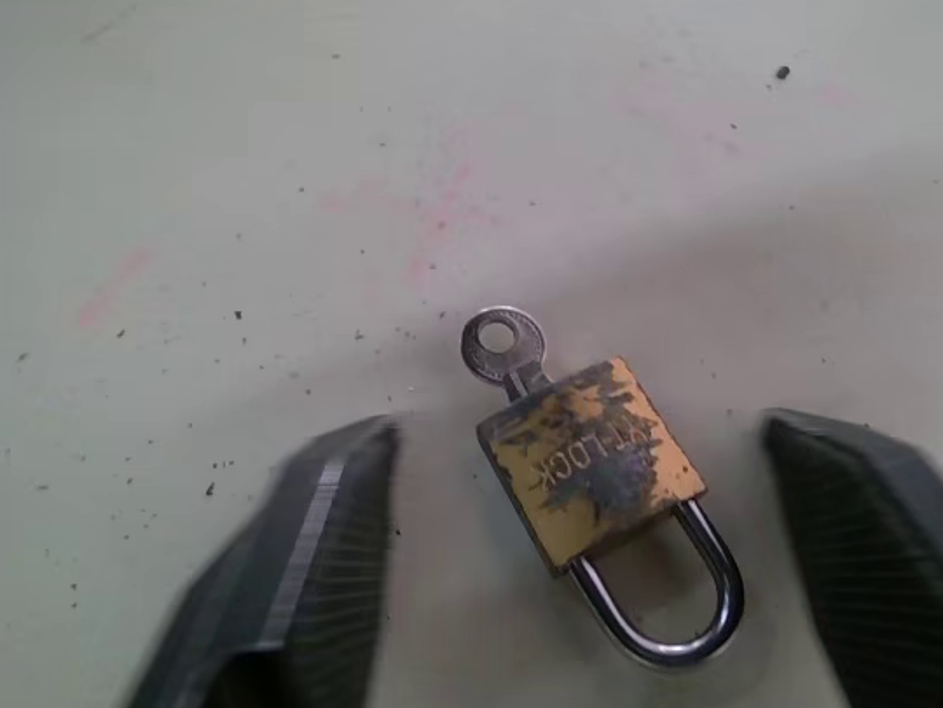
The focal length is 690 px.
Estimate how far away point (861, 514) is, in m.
0.074
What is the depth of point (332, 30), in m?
0.140
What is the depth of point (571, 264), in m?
0.117
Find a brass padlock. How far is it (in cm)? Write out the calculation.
Position in the image: (584, 453)
Edge pixels: (504, 308), (701, 659)
Span in the image = √((701 − 504)² + (659 − 308)²) = 403 px
Real span ≈ 6.0 cm
Distance = focal length × real span ÷ span in the image = 690 × 6.0 ÷ 403 = 10.3 cm
